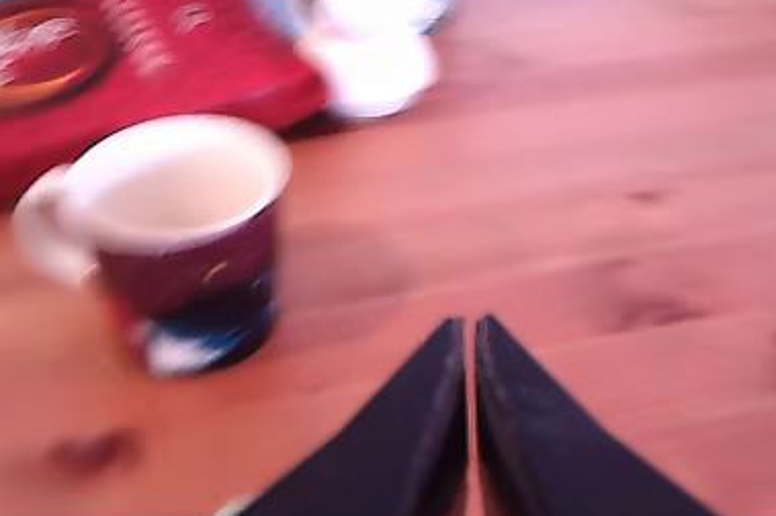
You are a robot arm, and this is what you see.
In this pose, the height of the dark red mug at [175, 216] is 8.1 cm.
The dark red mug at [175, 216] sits 40.2 cm from the camera.
